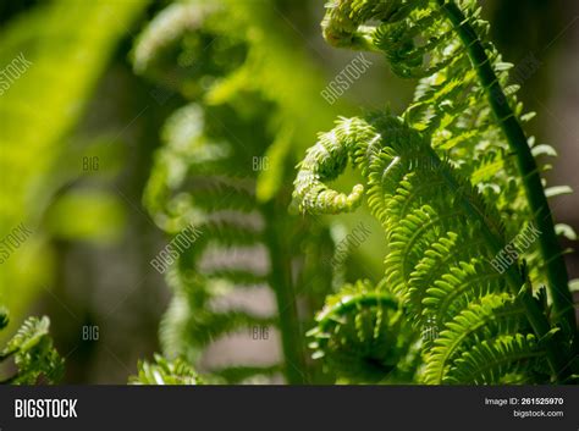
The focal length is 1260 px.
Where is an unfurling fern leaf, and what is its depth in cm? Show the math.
Pixel: (434, 248)
Endpoints: (341, 121), (527, 375)
Apparent size = √((527 − 341)² + (375 − 121)²) = 315 px
True size ≈ 15.5 cm
Distance from the camera = focal length × true size / apparent size = 1260 × 15.5 / 315 = 62.0 cm
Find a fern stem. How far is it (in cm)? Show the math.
Pixel: (286, 298)
Endpoints: (271, 203), (298, 383)
Apparent size = √((298 − 271)² + (383 − 203)²) = 182 px
True size ≈ 12.7 cm
Distance from the camera = focal length × true size / apparent size = 1260 × 12.7 / 182 = 87.9 cm
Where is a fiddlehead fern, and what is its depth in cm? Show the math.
Pixel: (360, 333)
Endpoints: (342, 289), (381, 380)
Apparent size = √((381 − 342)² + (380 − 289)²) = 99 px
True size ≈ 5.5 cm
Distance from the camera = focal length × true size / apparent size = 1260 × 5.5 / 99 = 70.0 cm
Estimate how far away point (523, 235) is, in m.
0.67
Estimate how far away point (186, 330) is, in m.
0.89
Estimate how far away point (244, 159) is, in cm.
92.3
